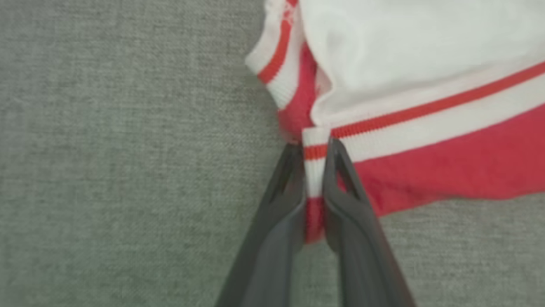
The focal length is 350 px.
**Question:** The spot at pixel 83,29 closer than 60 millimetres to the lens? True or false?
**Answer:** False.

**Question:** What's the z-distance of the spot at pixel 97,300 from the camera? I need it in millimeters. A rough figure will do. Write numbers in words.
**Answer:** One hundred two millimetres.

**Question:** How distant is the spot at pixel 466,84 from the spot at pixel 97,300? I need it in millimeters. A rough figure will do. Write numbers in words.
**Answer:** One hundred twenty-nine millimetres.

**Question:** Which lies at the greater depth: the spot at pixel 223,1 or the spot at pixel 384,251?
**Answer:** The spot at pixel 223,1.

**Question:** Range to the spot at pixel 91,161? I need it in millimeters. A rough figure will do. Write numbers in words.
**Answer:** One hundred three millimetres.

